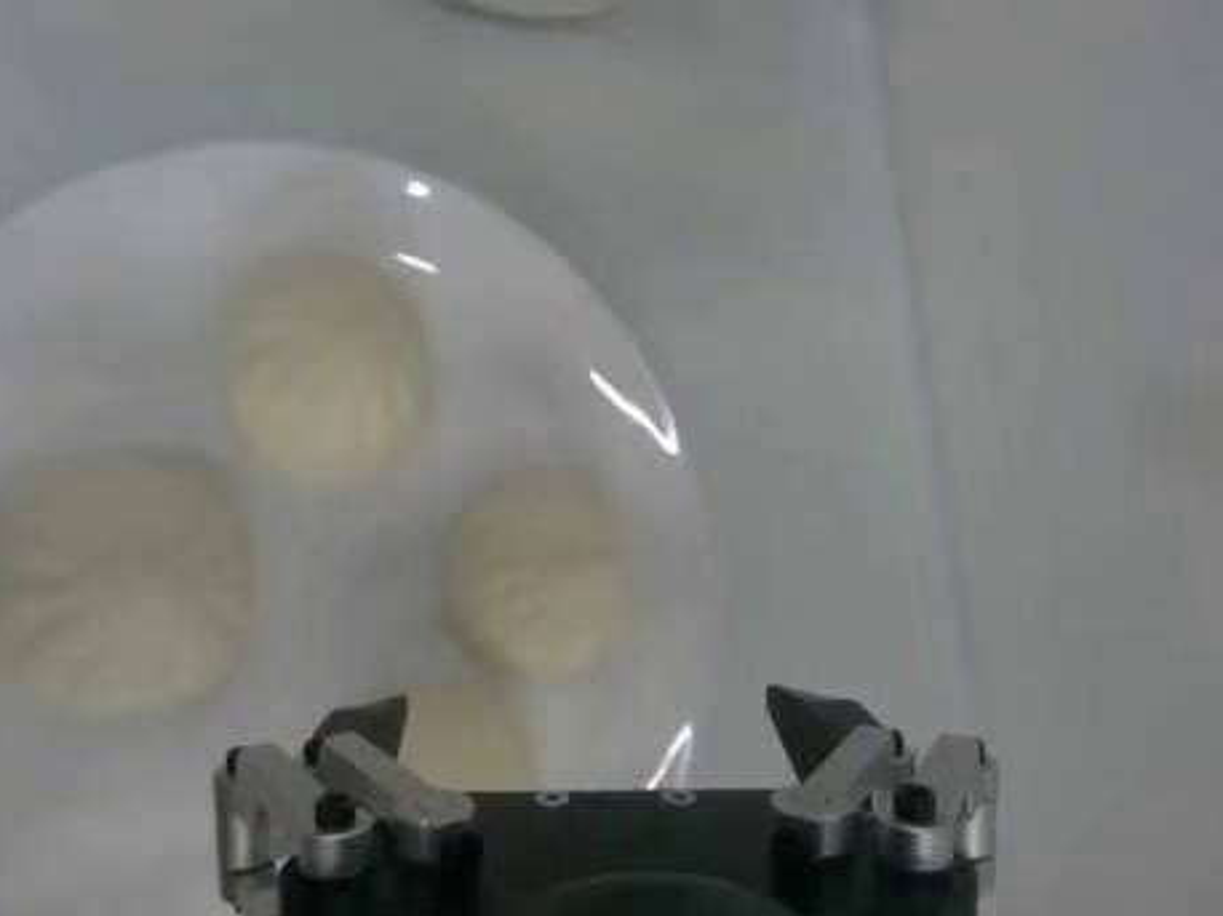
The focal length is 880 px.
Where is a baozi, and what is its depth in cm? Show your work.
Pixel: (540, 567)
Opposite edges: (539, 468), (539, 679)
Size in the image = 679 - 468 = 211 px
Real size ≈ 8.6 cm
Depth = focal length · real size / size in the image = 880 · 8.6 / 211 = 35.9 cm
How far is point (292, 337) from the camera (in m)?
0.317
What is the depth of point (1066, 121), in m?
0.479
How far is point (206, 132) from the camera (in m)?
0.320
